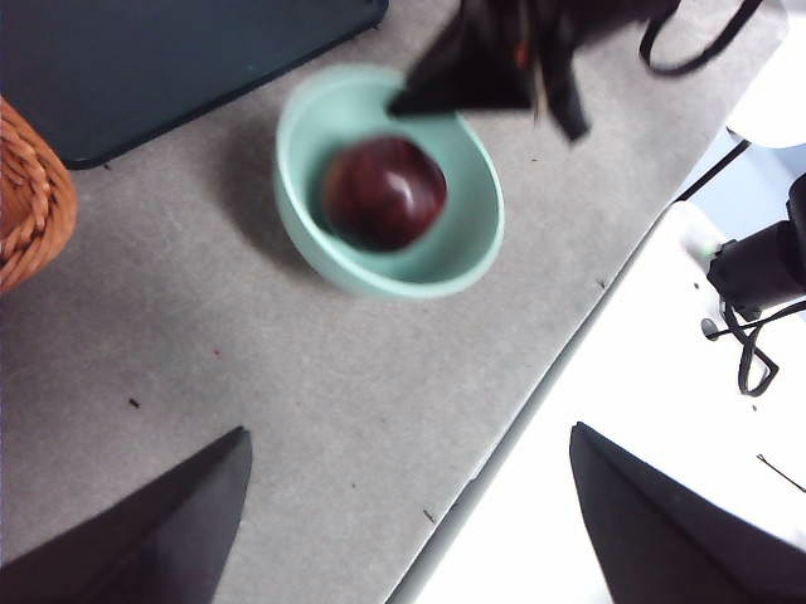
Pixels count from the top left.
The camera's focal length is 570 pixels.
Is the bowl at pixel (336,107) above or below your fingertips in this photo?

above

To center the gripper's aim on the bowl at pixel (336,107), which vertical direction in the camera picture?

up

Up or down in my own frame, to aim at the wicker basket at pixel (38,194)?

up

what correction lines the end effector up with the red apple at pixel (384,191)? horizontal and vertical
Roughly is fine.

left by 0.02 m and up by 0.02 m

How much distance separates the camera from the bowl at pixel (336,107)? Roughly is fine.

approx. 0.31 m

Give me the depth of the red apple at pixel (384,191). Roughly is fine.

approx. 0.29 m

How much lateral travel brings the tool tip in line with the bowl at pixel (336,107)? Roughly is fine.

left by 0.04 m

